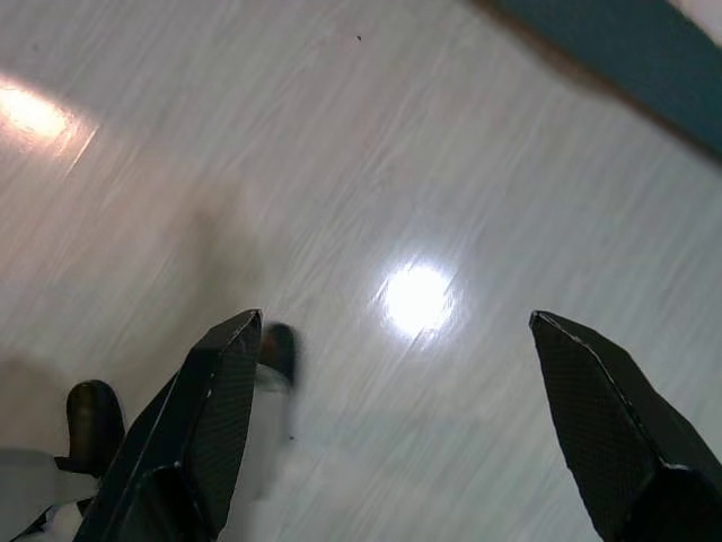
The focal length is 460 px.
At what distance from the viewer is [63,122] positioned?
689 millimetres

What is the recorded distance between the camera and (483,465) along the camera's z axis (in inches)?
27.04

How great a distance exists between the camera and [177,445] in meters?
0.068

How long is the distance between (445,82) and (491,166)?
15.3cm

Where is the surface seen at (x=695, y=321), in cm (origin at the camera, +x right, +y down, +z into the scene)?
(52.9, 8.7, 72.5)

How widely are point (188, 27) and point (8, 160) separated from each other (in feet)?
1.124

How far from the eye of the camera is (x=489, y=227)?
70.3 centimetres

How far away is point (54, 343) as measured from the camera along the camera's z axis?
670 mm

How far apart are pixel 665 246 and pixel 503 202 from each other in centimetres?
27.2

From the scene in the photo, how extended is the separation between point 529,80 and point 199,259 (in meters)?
0.588

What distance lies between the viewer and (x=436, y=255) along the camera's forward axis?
0.697 m

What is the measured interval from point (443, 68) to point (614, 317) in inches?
18.70

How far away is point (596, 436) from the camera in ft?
0.270

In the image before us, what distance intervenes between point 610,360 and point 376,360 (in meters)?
0.612

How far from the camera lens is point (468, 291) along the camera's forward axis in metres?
0.698

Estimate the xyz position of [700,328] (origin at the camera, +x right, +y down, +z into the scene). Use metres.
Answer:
(0.536, 0.098, 0.725)

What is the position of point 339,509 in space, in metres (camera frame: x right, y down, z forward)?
(-0.035, 0.360, 0.674)

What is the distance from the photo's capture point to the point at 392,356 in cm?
68.4
